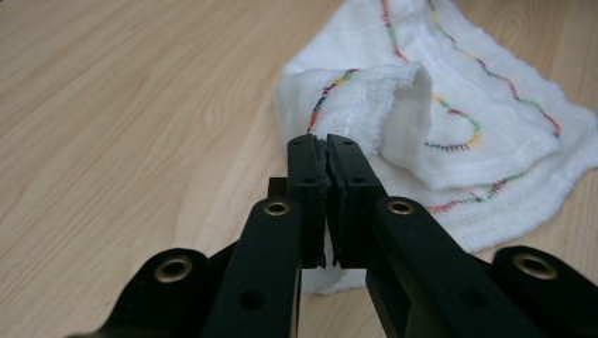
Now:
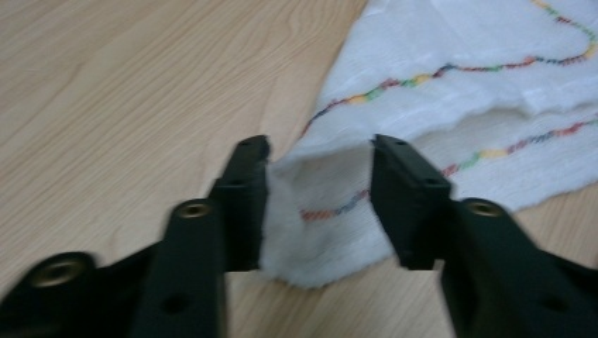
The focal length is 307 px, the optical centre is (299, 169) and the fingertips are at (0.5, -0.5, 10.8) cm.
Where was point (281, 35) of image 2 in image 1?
[197, 131]
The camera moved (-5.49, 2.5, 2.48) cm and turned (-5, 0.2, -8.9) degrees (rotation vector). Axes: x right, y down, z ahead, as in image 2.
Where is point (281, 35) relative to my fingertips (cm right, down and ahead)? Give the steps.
In image 1: (197, 131)
Lens distortion: small
Corrected for the turn = (197, 131) rotated by (5, -0.2, 8.9) degrees = (203, 88)
Shift in x = 203 - 281 = -78 px
Pixels from centre = 203 - 299 = -96 px
Depth = (focal length * move right - pixels from centre * move ahead) / shift = (307 * (-5.49) - (-96) * 2.48) / (-78) = (-1685.43 - (-238.08)) / (-78) = -1447.35 / (-78) = 18.6 cm
Right of the camera = (x - centre x) * depth / focal length = (281 - 299) * 18.6 / 307 = -1.1 cm
Down from the camera = (y - centre y) * depth / focal length = (35 - 169) * 18.6 / 307 = -8.1 cm
From the fingertips = (right, down, depth) - fingertips = (-1.1, -8.1, 18.6) - (0.5, -0.5, 10.8) = (-1.6, -7.6, 7.8) cm
If I closed now, would that point be between the fingertips? no
